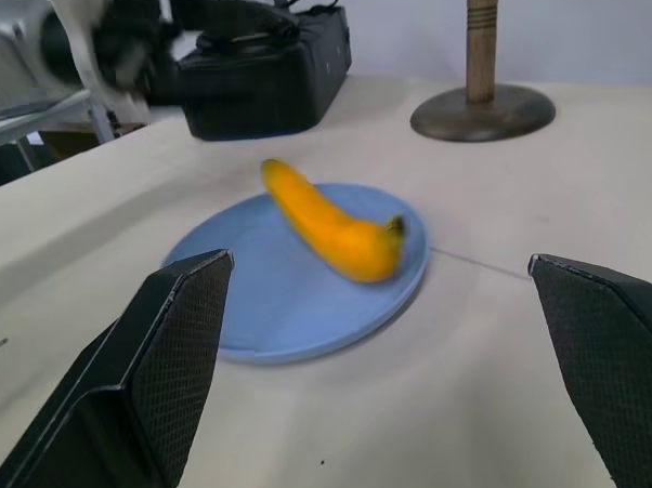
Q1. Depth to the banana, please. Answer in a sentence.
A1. From where the picture was taken, the banana is about 29 centimeters away.

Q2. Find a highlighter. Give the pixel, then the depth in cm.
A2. I can't find the highlighter in this picture.

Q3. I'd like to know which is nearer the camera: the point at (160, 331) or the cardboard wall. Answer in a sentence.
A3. I can't spot any cardboard wall.

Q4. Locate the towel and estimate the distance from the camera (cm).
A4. I don't see any towel in this image.

